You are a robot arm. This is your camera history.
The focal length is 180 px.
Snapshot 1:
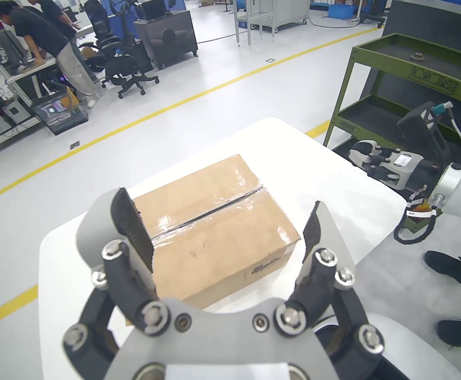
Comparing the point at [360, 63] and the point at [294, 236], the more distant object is the point at [360, 63].
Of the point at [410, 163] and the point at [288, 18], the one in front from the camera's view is the point at [410, 163].
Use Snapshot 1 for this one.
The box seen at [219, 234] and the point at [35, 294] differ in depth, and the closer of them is the box seen at [219, 234].
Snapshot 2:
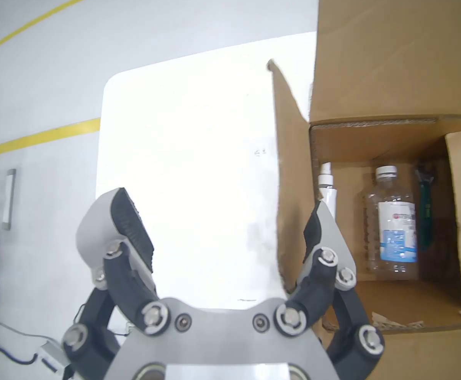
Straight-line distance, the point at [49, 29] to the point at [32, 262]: 2079 mm.
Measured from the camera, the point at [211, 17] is 1198 mm away.
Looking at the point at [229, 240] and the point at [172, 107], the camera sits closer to the point at [229, 240].
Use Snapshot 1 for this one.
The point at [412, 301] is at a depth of 817 mm.
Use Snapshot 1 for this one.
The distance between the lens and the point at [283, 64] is 2502 mm.
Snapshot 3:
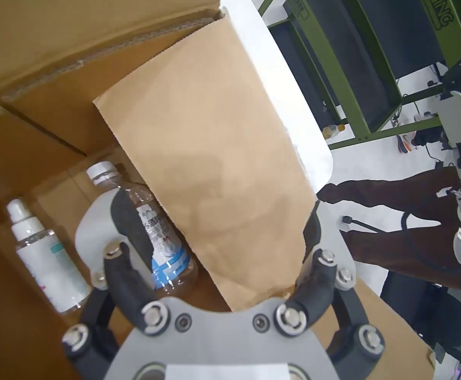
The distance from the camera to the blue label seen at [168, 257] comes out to 204 mm.
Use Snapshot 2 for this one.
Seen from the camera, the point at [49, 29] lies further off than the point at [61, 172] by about 304 mm.
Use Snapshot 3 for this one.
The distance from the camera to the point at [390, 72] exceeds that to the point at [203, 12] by 666 mm.
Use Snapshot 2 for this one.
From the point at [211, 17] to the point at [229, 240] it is 1531 mm.
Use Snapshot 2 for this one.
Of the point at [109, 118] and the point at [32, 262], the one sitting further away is the point at [32, 262].
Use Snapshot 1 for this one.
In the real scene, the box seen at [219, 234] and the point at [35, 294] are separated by 1515 mm, point to point.
